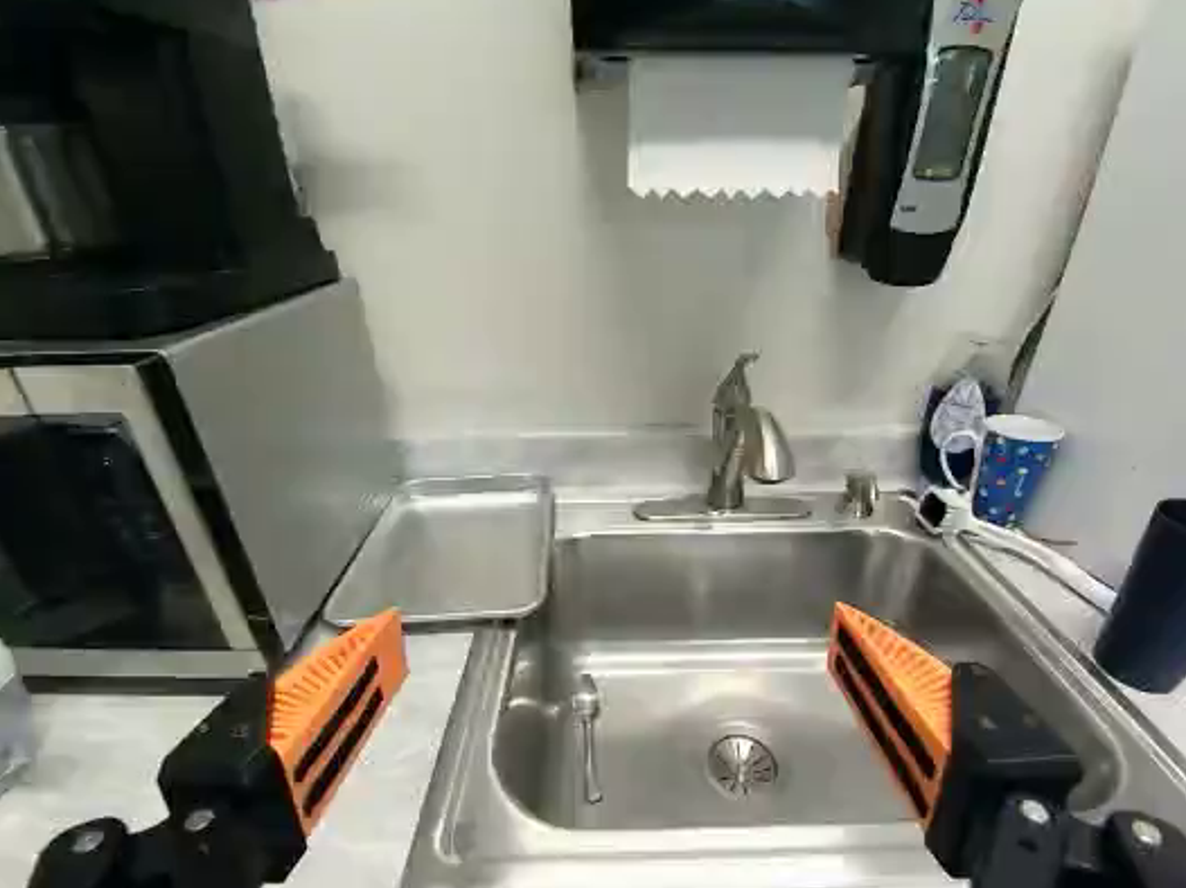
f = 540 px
Prompt: Direction check: does moving the smaller blue patterned cup at pixel (1018, 472) to the sink at pixel (772, 715) mean going left or right in the image?
Response: Left.

Prompt: On the screen, to get to the sink at pixel (772, 715), which vertical direction does the empty metal tray at pixel (447, 548) need to take?
Response: Down.

Prompt: If the empty metal tray at pixel (447, 548) were picked up and set down at the smaller blue patterned cup at pixel (1018, 472), which way would it have moved across the image: left or right?
Response: Right.

Prompt: Up or down in the image: which way must the sink at pixel (772, 715) move to reach the smaller blue patterned cup at pixel (1018, 472)?
Response: Up.

